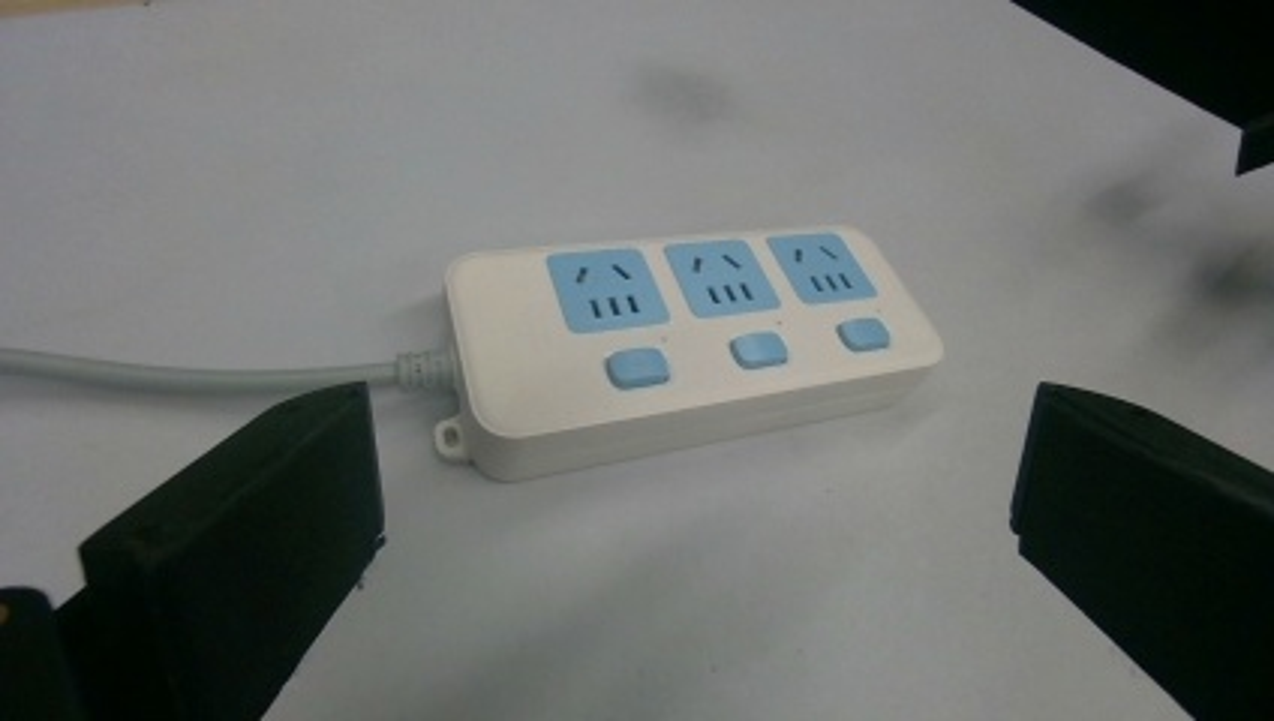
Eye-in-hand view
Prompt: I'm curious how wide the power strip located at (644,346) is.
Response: 7.3 cm

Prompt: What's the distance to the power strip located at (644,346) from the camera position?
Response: 20.4 cm

